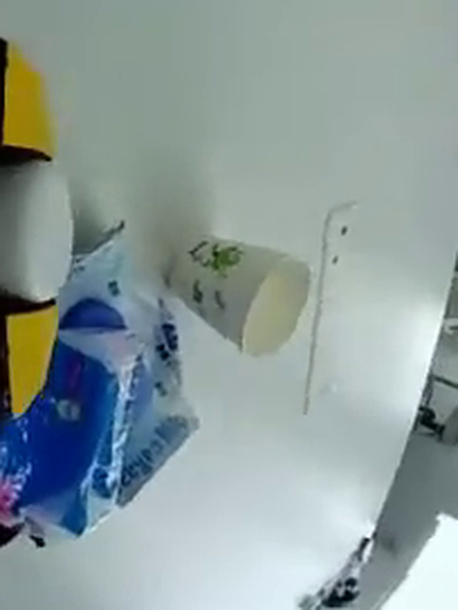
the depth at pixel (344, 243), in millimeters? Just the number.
531
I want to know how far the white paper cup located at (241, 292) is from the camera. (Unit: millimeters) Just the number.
290
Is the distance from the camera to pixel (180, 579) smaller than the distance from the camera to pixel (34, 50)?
no
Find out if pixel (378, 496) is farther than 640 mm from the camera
yes
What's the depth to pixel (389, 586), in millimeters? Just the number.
2218
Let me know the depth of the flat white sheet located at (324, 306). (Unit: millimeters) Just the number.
546
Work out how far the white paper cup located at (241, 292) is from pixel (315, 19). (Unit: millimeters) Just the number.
253
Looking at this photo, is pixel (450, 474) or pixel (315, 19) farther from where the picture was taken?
pixel (450, 474)
